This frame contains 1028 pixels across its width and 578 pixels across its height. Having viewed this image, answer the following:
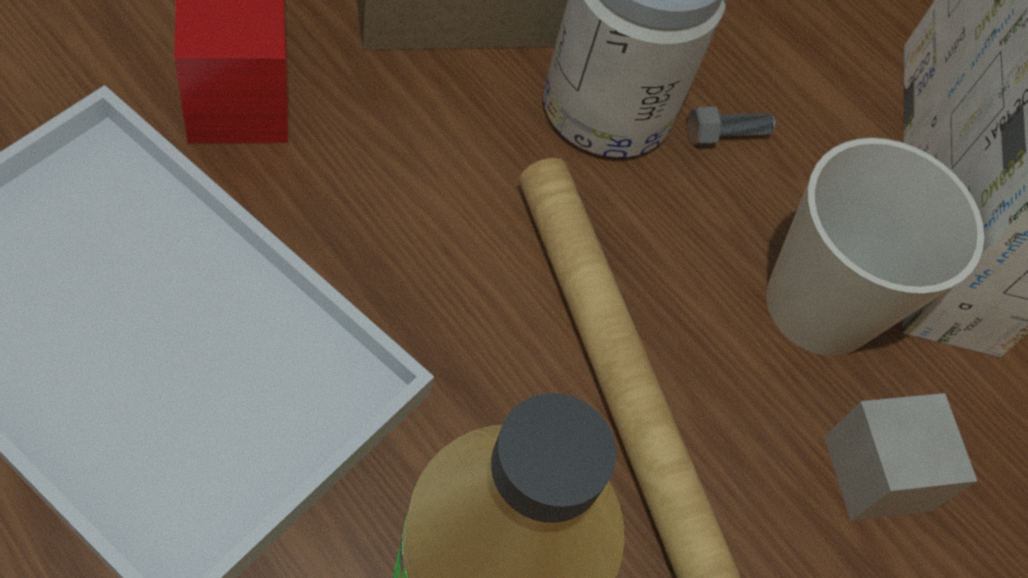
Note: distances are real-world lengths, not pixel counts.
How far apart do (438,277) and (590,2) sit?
147mm

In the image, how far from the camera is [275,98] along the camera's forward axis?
0.53m

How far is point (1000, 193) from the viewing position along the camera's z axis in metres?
0.50

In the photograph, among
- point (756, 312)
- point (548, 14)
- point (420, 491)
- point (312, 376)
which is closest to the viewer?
point (420, 491)

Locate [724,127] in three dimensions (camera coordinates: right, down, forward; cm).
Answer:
(11.1, -8.6, 59.8)

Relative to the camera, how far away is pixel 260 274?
0.52 metres

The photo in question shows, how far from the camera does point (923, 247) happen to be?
532 mm

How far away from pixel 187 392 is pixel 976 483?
365 millimetres

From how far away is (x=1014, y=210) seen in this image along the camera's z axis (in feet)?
1.57

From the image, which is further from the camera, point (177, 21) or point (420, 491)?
point (177, 21)

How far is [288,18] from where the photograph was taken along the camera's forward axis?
23.82 inches

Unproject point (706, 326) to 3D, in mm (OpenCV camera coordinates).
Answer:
(94, 18, 551)

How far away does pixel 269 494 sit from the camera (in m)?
0.47

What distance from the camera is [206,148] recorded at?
55.6 centimetres

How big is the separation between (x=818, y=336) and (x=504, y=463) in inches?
11.76

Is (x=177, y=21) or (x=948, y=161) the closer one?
(x=177, y=21)

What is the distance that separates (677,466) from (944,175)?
0.593 feet
